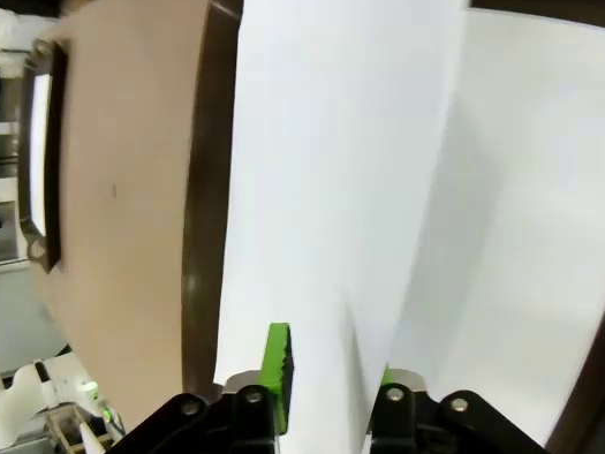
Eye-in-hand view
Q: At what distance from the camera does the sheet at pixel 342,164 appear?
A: About 0.197 metres from the camera.
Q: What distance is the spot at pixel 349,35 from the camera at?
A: I'd say 0.184 metres.
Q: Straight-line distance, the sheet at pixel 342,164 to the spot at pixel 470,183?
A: Close to 0.061 metres.
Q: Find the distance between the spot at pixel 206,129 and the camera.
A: The camera is 0.266 metres from the spot at pixel 206,129.
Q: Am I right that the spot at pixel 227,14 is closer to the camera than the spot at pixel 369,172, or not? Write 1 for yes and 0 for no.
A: 0
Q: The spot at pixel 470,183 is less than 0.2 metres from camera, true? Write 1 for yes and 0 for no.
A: 1
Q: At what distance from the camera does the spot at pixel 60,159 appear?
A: 0.588 metres from the camera.
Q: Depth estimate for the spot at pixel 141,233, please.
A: Estimated at 0.396 metres.
